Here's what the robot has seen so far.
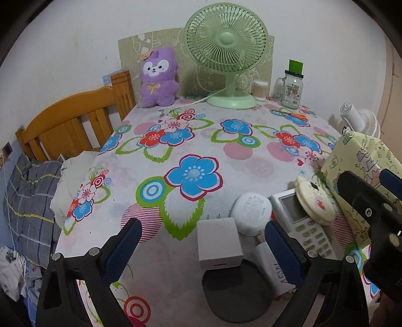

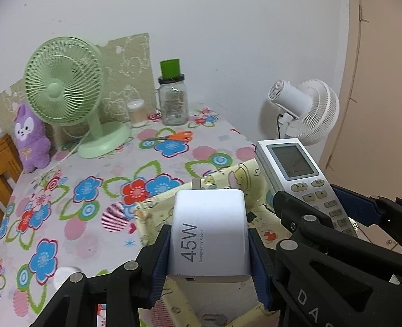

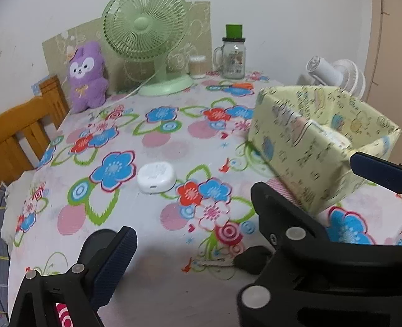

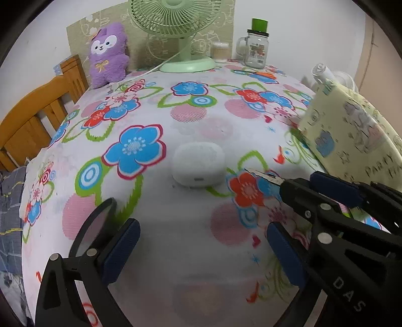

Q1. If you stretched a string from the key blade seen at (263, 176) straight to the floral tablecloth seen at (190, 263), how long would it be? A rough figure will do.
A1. 11 centimeters

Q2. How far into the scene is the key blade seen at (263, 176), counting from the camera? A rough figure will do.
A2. 15 centimeters

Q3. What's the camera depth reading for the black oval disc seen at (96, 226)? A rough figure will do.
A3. 10 centimeters

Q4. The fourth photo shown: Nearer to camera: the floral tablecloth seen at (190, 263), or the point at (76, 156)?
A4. the floral tablecloth seen at (190, 263)

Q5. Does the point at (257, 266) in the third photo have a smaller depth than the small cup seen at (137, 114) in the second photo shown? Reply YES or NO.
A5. YES

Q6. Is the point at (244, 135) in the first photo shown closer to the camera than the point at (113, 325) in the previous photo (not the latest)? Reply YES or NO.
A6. NO

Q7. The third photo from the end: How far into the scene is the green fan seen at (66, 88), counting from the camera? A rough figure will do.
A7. 29 centimeters

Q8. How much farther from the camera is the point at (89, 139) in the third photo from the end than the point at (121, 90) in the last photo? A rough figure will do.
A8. 19 centimeters

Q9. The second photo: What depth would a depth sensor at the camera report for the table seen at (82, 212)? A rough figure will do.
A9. 30 centimeters

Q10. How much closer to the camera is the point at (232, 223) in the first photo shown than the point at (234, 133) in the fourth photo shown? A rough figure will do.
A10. 4 centimeters

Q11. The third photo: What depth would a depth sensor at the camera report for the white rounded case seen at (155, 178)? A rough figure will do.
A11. 24 centimeters

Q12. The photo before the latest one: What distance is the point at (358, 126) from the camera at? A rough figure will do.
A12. 24 centimeters

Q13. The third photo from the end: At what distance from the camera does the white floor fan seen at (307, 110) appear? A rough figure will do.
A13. 62 centimeters

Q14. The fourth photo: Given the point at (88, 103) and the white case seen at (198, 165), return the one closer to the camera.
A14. the white case seen at (198, 165)

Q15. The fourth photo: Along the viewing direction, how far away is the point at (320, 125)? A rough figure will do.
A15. 14 centimeters

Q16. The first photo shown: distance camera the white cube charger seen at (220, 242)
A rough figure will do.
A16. 13 centimeters

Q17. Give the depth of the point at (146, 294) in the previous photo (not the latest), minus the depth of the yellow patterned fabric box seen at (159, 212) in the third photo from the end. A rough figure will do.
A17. -5 centimeters

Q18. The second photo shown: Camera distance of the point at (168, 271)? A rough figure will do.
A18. 9 centimeters

